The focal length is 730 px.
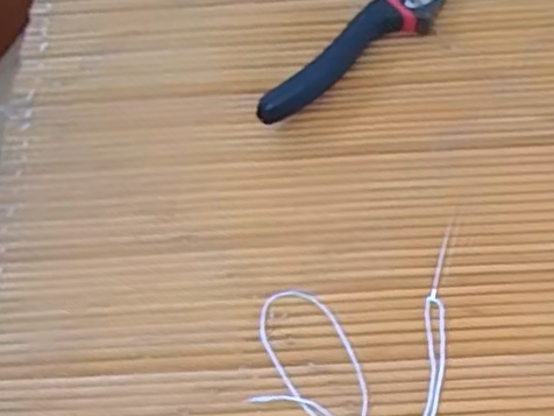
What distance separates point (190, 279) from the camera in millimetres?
344

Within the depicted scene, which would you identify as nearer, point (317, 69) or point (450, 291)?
point (450, 291)

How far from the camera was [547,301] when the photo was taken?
309mm

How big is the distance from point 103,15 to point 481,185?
234 millimetres

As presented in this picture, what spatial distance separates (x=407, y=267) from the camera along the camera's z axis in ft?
1.074

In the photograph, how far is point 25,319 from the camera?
346 mm

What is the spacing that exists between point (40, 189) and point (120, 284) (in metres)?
0.070

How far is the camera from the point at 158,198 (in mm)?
367

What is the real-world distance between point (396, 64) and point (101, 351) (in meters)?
0.202

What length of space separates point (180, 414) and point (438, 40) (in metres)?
0.227

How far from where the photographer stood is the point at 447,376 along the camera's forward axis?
0.297 metres

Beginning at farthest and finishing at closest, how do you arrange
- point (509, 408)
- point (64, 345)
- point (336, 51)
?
point (336, 51)
point (64, 345)
point (509, 408)

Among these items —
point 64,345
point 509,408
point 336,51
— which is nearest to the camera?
point 509,408

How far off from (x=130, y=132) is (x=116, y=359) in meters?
0.120

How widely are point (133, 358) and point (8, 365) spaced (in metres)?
0.055

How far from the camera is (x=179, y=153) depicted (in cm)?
37.6

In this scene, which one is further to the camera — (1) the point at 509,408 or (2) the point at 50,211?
(2) the point at 50,211

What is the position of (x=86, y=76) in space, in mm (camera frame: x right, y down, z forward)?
(-100, -69, 410)

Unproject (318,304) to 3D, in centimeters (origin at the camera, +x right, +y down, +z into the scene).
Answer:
(1.9, 4.3, 32.3)

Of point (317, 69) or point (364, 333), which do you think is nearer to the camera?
point (364, 333)

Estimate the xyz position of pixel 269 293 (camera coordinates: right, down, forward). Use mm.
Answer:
(-3, 39, 333)

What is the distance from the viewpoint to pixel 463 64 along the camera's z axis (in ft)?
1.234

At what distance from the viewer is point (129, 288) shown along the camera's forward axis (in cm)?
34.6
